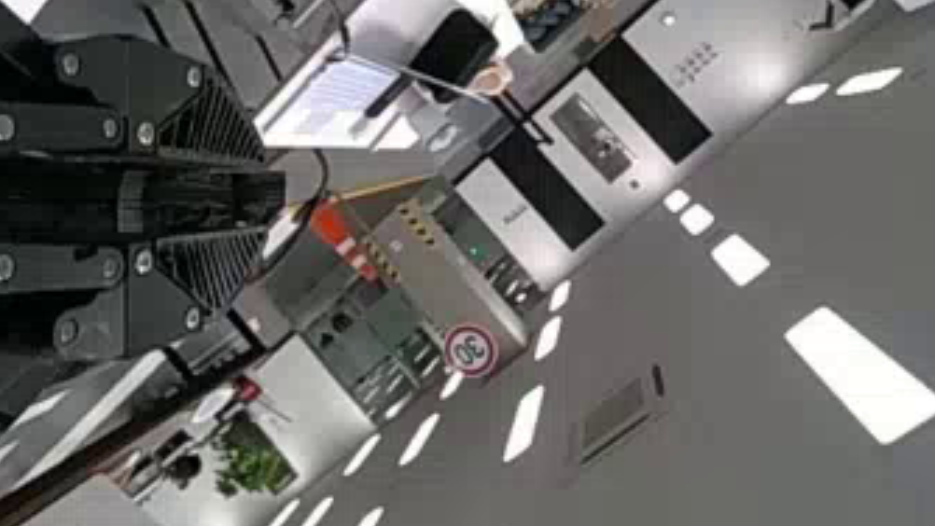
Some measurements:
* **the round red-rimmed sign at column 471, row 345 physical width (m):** 0.422
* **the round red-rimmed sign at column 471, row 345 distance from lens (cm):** 499.6
